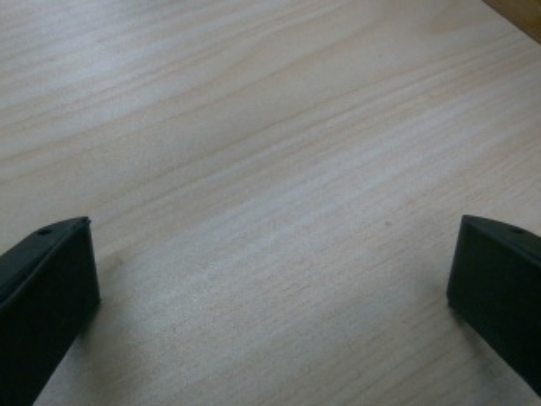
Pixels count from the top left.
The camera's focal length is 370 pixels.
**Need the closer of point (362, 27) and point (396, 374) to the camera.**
Point (396, 374).

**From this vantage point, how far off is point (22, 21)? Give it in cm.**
About 13.7 centimeters.

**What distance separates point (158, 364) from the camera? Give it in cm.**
About 9.0 centimeters.

